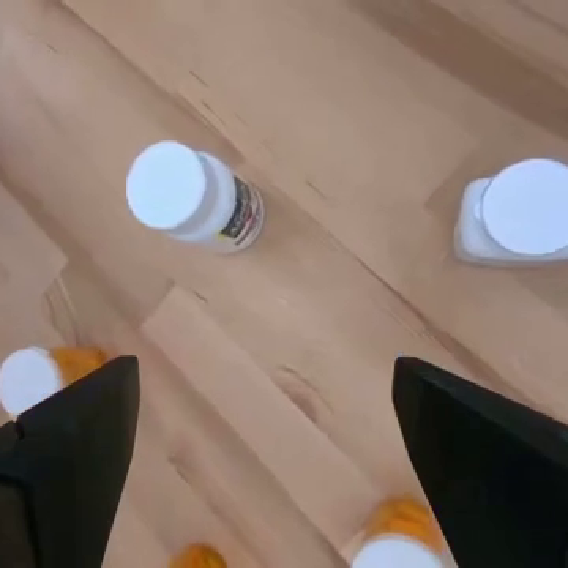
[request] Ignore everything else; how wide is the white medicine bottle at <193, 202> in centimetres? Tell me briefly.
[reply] roughly 4.5 centimetres
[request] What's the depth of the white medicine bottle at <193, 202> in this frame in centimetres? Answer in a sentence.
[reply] I'd estimate 24.5 centimetres.
